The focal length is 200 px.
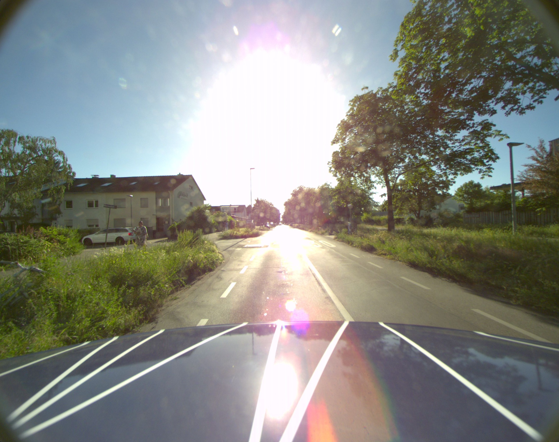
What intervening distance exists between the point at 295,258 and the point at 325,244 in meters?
5.64

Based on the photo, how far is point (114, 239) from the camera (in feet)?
54.1

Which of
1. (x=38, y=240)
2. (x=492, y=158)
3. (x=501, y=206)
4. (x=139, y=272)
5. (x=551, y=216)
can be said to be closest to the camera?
(x=139, y=272)

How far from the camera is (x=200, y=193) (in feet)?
115

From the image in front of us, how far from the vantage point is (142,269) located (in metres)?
4.34

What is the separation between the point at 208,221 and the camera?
25.1 meters

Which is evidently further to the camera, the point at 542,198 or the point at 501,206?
the point at 501,206

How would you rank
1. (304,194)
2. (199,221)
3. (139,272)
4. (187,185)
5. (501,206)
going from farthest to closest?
(304,194) > (187,185) > (199,221) > (501,206) > (139,272)

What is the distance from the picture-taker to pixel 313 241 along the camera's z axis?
15899 millimetres

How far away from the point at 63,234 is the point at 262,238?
13.1 meters

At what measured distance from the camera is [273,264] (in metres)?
7.78

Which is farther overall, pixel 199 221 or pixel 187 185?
pixel 187 185

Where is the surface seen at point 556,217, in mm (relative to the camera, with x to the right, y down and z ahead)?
(16491, -354, 11752)

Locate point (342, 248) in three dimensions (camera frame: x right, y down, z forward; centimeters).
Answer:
(366, 152, 1166)

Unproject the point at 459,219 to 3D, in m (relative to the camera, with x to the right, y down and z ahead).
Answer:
(19.23, -0.43, 21.16)

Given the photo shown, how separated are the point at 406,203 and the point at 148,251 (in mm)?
25649

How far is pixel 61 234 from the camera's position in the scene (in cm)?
1040

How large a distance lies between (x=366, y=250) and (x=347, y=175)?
7743 millimetres

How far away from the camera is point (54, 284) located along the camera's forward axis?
108 inches

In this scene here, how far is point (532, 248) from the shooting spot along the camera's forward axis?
21.5 feet

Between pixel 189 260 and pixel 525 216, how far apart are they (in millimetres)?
20775

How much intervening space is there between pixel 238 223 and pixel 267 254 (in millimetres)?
35531
